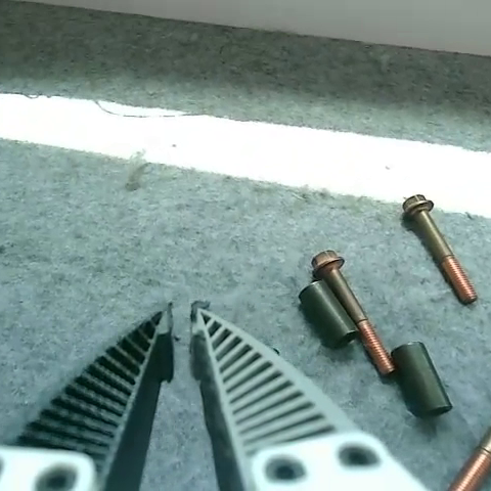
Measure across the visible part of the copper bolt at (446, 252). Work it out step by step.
Physical span ~ 7.3 cm
Endpoints: (411, 197), (476, 298)
Span in pixels = sqrt((476 - 411)**2 + (298 - 197)**2) = 120 px
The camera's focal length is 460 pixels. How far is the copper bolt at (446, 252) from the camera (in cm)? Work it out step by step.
Distance from the camera = focal length * physical span / span in pixels = 460 * 7.3 / 120 = 28.0 cm
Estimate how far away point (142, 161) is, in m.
0.329
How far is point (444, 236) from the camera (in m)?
0.304
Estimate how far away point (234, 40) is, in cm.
43.0
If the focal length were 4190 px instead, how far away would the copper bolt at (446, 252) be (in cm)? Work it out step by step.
Distance from the camera = focal length * physical span / span in pixels = 4190 * 7.3 / 120 = 254.9 cm
